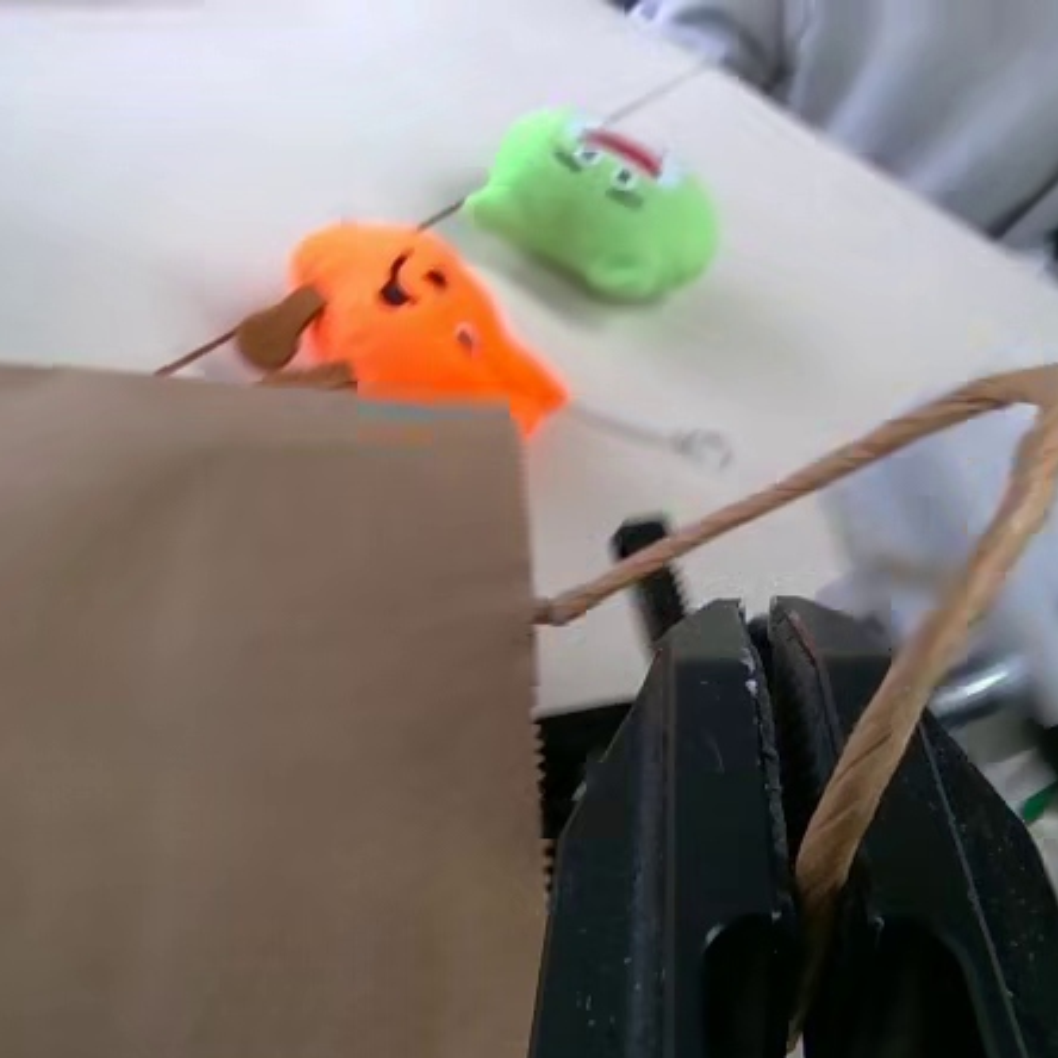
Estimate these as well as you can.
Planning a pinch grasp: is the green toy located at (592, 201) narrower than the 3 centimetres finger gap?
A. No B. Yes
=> A.
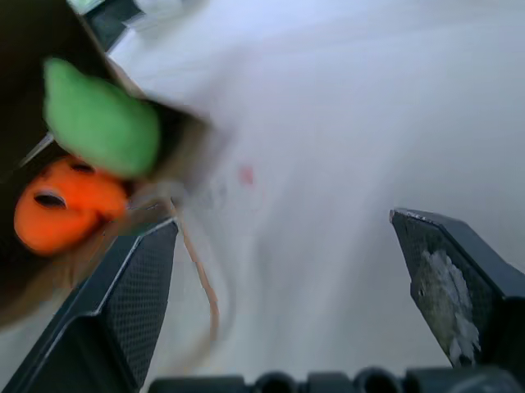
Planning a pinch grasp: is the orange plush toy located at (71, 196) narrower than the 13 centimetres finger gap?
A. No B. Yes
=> B.
